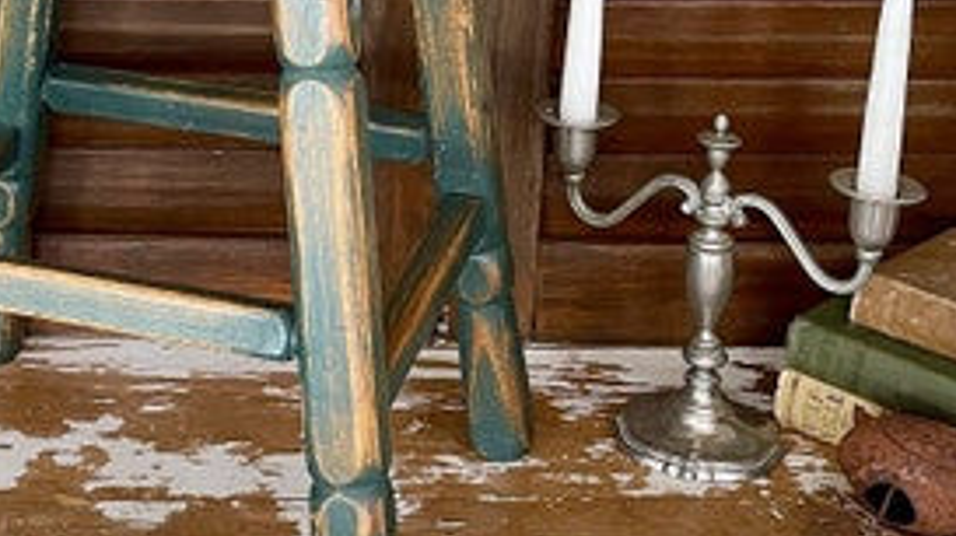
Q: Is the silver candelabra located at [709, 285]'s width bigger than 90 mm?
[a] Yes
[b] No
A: [a] Yes
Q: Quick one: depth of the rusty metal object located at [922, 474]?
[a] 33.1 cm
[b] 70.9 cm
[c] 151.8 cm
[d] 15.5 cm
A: [c] 151.8 cm
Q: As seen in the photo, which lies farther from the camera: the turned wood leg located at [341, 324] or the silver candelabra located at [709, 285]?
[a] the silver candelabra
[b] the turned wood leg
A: [a] the silver candelabra
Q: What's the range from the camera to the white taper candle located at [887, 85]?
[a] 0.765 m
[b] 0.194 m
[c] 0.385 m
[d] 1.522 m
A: [d] 1.522 m
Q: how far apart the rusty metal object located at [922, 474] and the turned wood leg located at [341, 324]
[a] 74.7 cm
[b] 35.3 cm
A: [b] 35.3 cm
